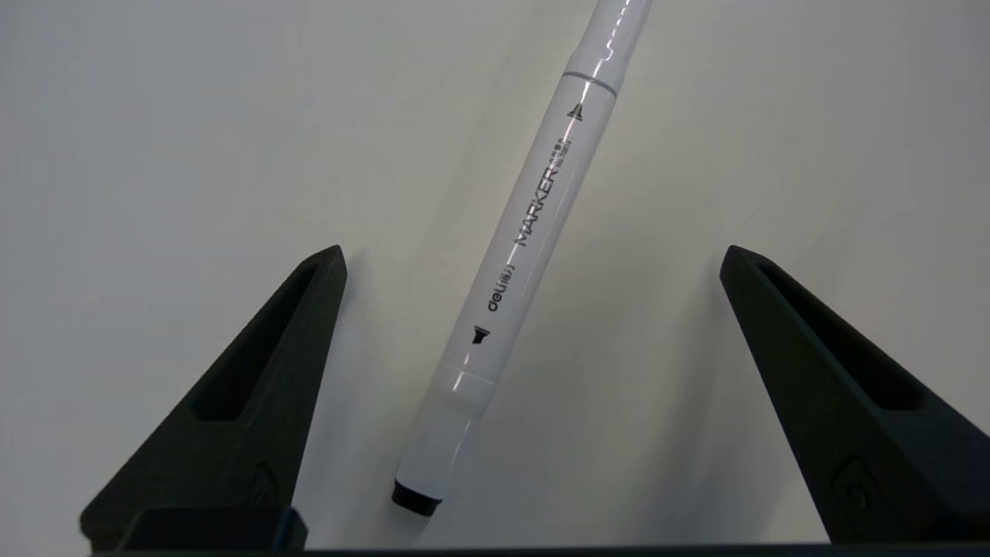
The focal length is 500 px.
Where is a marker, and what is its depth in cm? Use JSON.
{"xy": [541, 199], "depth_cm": 12.8}
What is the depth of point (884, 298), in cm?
13.9
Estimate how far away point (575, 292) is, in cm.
14.0
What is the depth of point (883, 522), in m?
0.07
